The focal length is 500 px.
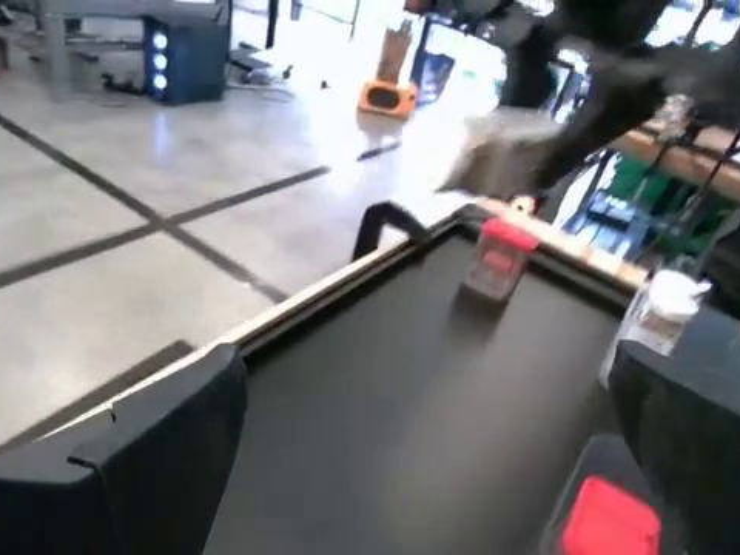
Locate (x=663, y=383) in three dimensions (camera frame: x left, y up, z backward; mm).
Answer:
(-52, -19, -86)

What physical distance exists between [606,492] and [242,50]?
190.18 inches

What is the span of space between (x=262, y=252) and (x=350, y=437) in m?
1.844

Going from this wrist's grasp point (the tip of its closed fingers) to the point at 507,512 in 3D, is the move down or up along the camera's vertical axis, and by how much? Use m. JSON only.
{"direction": "down", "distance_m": 0.161}

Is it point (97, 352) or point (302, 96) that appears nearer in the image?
point (97, 352)

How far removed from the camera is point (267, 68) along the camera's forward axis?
424.7cm

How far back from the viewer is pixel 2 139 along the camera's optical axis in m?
2.493

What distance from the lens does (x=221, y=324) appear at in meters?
1.737

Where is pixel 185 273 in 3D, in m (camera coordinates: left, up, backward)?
(0.709, 0.015, -1.937)

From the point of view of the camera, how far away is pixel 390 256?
626mm

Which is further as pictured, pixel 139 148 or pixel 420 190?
pixel 420 190

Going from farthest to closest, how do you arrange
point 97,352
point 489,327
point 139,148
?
point 139,148 > point 97,352 > point 489,327

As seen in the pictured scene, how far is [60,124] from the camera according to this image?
279.1cm

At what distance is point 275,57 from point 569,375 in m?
4.677

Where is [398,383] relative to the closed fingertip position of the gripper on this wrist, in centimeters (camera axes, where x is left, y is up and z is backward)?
(-1.4, -7.9, -35.9)

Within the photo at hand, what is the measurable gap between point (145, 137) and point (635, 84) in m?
3.092

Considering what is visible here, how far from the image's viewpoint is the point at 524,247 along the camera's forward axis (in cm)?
58.4

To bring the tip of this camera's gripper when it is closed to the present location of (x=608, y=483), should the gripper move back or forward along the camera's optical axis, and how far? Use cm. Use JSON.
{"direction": "forward", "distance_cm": 19.8}

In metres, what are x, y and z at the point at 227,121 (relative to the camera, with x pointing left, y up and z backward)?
(0.965, 1.061, -3.408)

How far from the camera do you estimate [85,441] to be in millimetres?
64

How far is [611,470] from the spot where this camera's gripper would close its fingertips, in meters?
0.290

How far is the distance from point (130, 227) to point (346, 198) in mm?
1145

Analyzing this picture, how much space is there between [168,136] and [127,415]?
3242mm

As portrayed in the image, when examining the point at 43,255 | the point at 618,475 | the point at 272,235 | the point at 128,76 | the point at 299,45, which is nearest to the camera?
the point at 618,475

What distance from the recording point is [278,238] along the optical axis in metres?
2.308

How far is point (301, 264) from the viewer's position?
2169 mm

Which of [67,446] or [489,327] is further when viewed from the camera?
[489,327]
